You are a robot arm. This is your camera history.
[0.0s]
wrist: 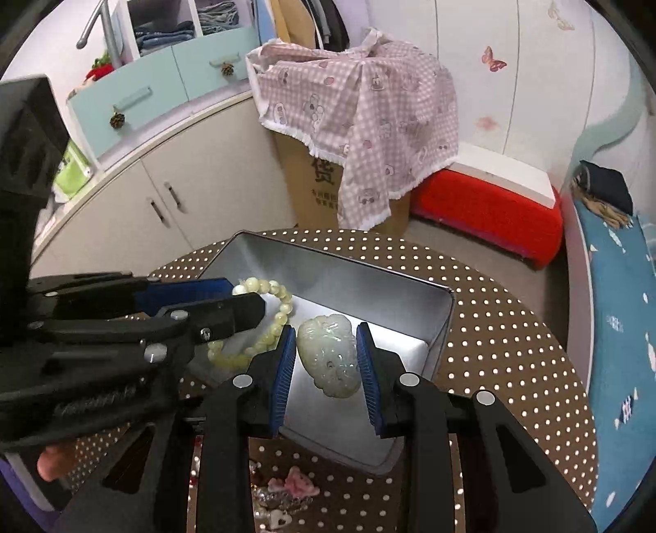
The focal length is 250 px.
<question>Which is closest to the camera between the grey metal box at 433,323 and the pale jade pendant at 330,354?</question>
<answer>pale jade pendant</answer>
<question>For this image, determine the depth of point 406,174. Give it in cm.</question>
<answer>82.0</answer>
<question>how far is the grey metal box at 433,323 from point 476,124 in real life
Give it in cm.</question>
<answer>132.5</answer>
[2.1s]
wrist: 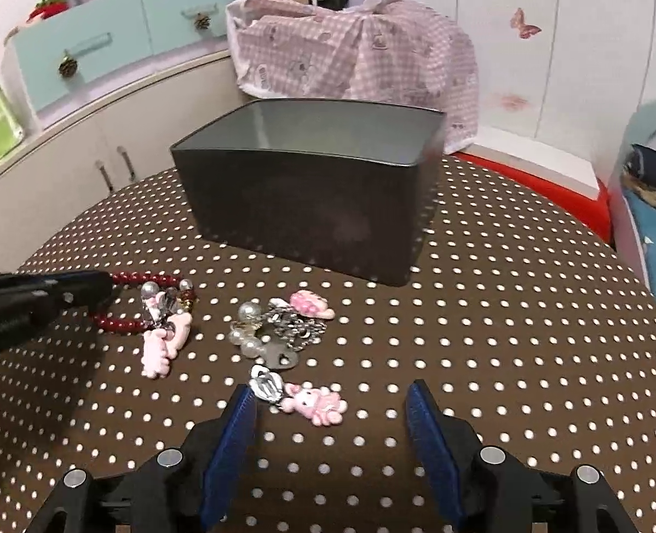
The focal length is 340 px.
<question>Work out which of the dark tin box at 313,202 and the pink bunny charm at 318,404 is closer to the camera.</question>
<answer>pink bunny charm</answer>
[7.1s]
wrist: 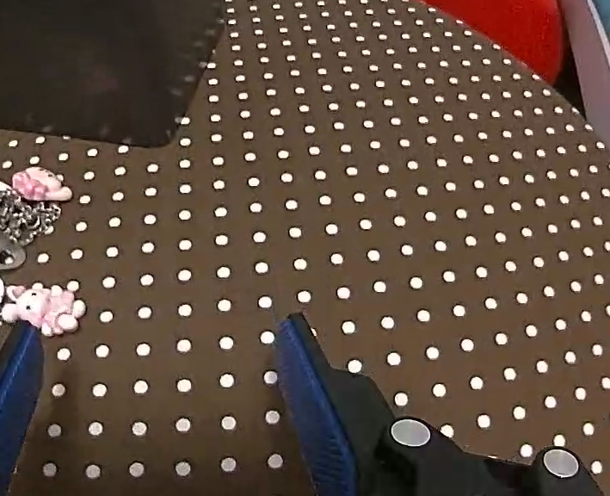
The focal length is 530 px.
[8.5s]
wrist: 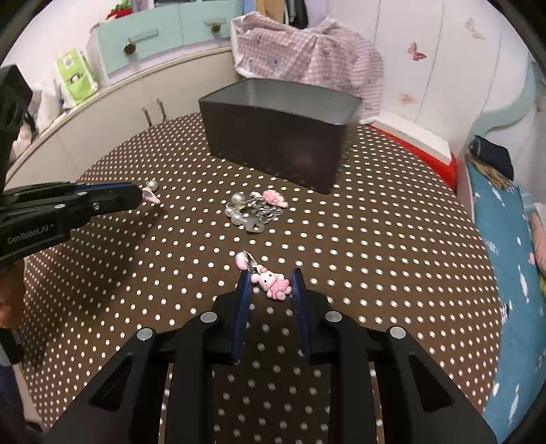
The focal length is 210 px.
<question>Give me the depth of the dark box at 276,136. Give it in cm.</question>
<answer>16.2</answer>
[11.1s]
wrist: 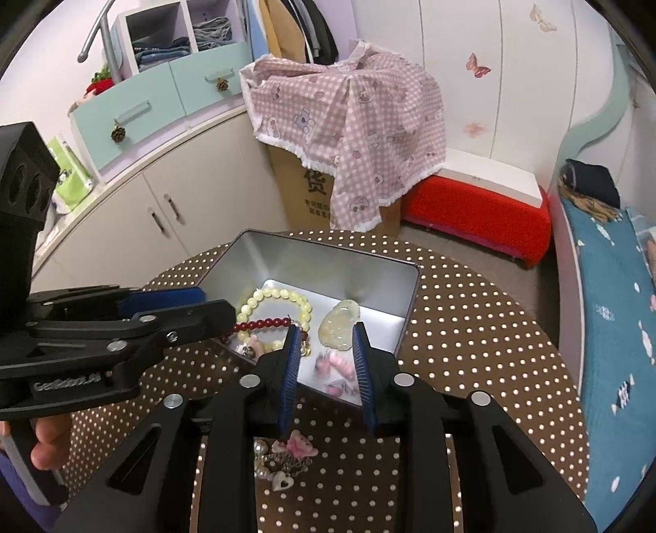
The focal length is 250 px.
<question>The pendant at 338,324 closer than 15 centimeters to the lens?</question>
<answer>no</answer>
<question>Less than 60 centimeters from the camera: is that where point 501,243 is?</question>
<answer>no</answer>
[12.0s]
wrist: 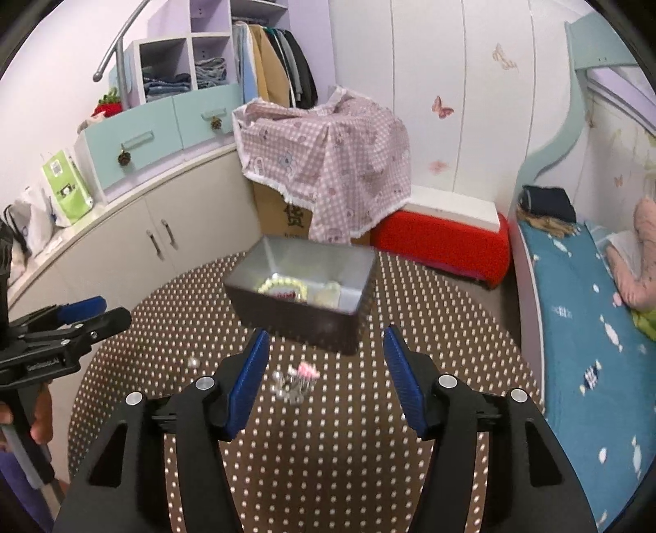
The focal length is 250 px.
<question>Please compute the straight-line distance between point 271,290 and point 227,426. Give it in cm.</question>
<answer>27.2</answer>
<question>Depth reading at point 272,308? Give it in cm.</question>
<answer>24.0</answer>
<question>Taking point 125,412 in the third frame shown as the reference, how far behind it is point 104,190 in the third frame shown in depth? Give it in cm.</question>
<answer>4.4</answer>
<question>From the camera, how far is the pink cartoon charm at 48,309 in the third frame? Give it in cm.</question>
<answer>14.5</answer>
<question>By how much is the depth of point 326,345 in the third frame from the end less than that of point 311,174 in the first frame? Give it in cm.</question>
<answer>86.1</answer>
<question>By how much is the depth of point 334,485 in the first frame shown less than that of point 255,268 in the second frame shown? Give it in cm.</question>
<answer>8.0</answer>
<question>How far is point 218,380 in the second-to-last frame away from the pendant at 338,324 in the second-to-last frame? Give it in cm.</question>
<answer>11.2</answer>
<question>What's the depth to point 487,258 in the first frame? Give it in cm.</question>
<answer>105.3</answer>
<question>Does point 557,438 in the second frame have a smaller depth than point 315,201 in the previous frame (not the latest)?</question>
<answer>yes</answer>
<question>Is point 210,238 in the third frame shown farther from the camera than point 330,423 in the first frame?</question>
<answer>yes</answer>
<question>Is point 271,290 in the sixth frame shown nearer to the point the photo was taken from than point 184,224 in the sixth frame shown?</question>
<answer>yes</answer>
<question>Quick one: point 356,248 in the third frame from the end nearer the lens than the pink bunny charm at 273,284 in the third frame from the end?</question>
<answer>no</answer>
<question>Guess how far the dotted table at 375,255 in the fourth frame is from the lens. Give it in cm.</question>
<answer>14.4</answer>
